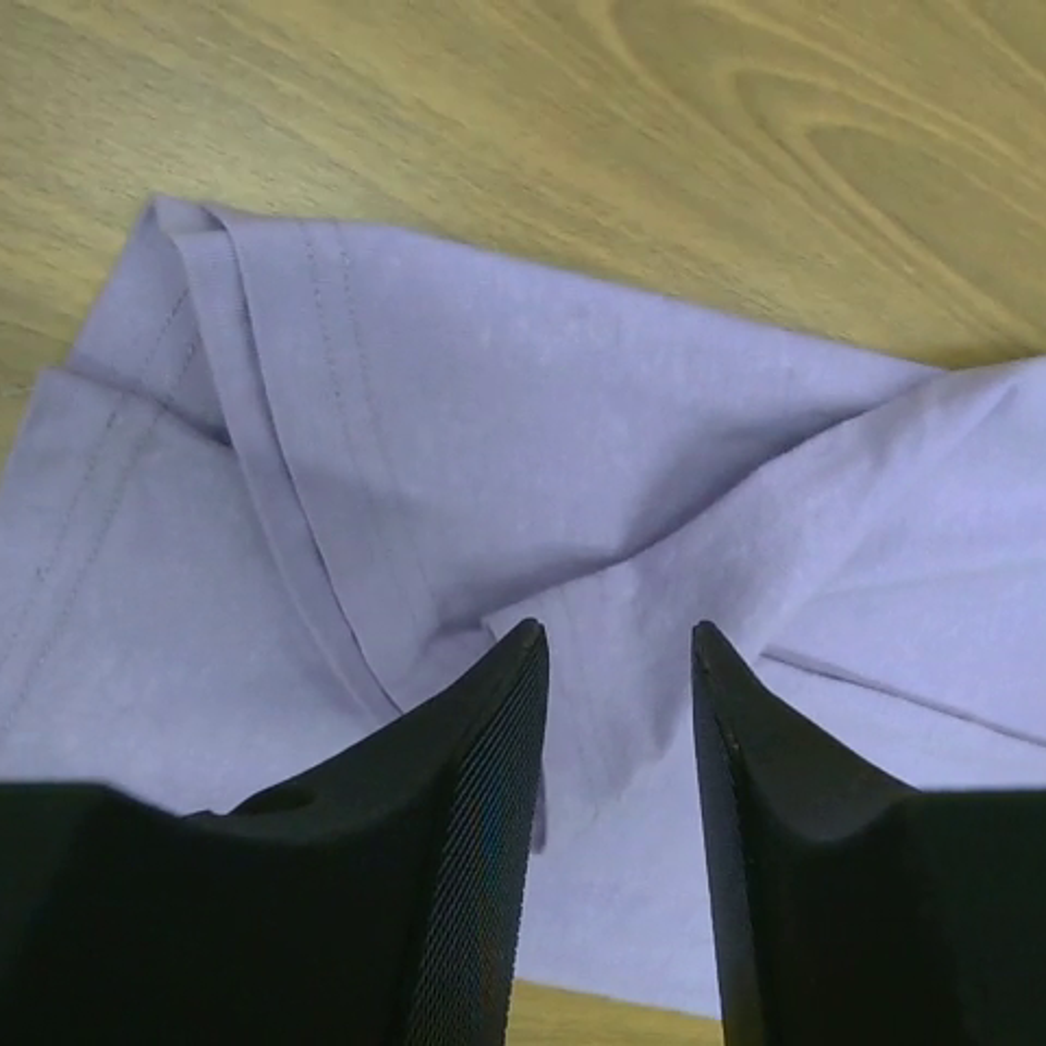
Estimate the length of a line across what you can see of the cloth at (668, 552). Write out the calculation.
Real span: about 19.6 cm
Endpoints: (593, 989), (710, 313)
Span in the image = sqrt((710 - 593)^2 + (989 - 313)^2) = 686 px
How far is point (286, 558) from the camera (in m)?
0.194
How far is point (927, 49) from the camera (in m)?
0.219
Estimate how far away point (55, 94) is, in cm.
16.1
